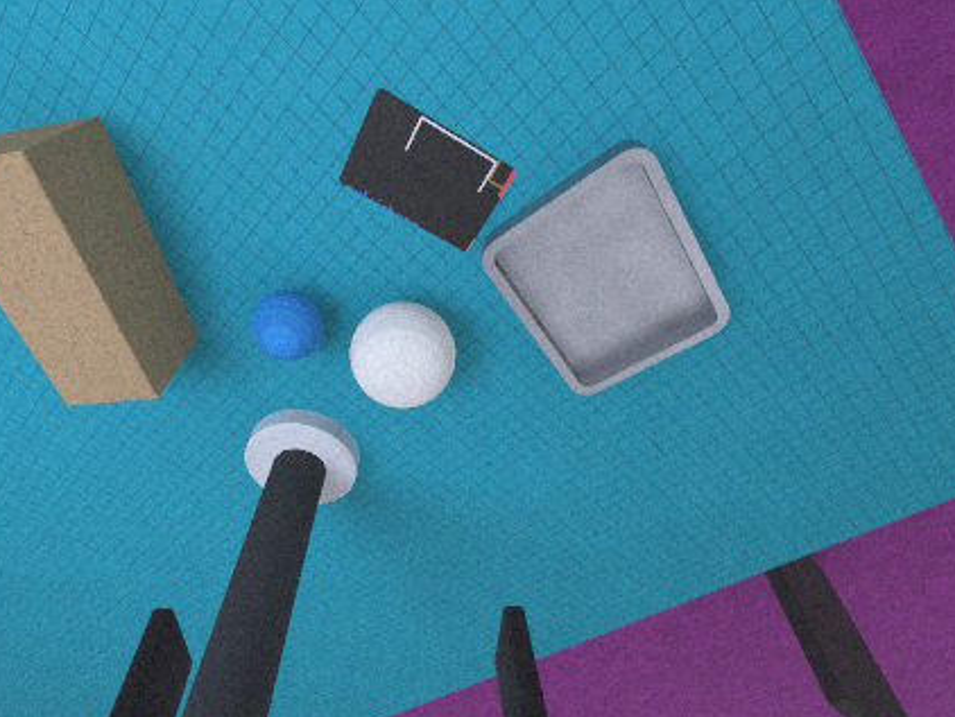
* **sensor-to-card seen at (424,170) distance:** 31.7 centimeters.
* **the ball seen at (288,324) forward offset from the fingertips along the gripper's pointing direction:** 25.4 centimeters.
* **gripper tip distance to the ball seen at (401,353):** 23.6 centimeters.
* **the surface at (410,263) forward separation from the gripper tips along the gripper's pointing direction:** 28.5 centimeters.
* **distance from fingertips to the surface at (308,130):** 29.0 centimeters.
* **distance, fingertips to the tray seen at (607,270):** 30.6 centimeters.
